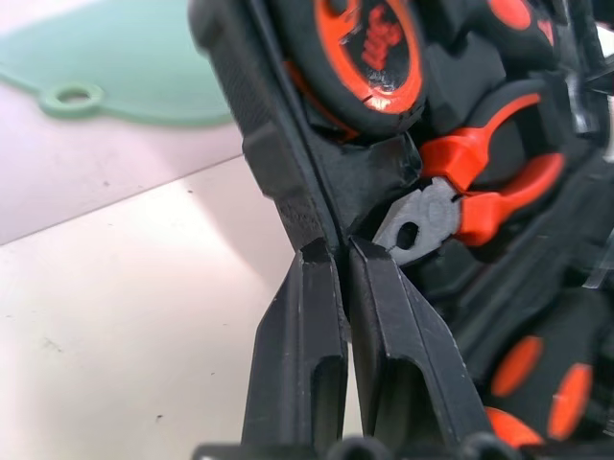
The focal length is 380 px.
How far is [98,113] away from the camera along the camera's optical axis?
237 millimetres

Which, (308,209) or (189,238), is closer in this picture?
(308,209)

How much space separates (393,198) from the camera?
97 millimetres

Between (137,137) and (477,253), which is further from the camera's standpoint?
(137,137)

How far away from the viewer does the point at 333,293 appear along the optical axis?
63 mm

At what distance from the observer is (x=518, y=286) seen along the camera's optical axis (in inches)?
4.15

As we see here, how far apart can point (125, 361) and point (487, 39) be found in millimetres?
158

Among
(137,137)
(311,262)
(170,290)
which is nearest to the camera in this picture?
(311,262)

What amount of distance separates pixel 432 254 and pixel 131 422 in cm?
10.6

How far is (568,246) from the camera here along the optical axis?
0.12m

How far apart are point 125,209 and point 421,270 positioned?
0.475 ft

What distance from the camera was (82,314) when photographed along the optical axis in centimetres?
14.2

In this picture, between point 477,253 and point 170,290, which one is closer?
point 477,253

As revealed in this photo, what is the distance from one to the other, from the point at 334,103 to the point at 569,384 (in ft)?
0.28

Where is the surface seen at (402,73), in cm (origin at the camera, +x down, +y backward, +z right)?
(-3.9, -9.1, 2.3)

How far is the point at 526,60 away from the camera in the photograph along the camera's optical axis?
0.398 feet

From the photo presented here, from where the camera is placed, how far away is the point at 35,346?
0.13 meters

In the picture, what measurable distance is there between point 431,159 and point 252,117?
0.05 metres

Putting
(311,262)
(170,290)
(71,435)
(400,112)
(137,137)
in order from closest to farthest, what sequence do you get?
(311,262), (400,112), (71,435), (170,290), (137,137)

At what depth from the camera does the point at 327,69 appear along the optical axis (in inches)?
3.03

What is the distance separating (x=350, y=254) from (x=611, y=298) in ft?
0.32

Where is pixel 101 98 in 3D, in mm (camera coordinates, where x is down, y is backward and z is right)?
(-89, -248, -135)

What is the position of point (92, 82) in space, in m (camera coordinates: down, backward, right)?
(-0.104, -0.259, -0.148)
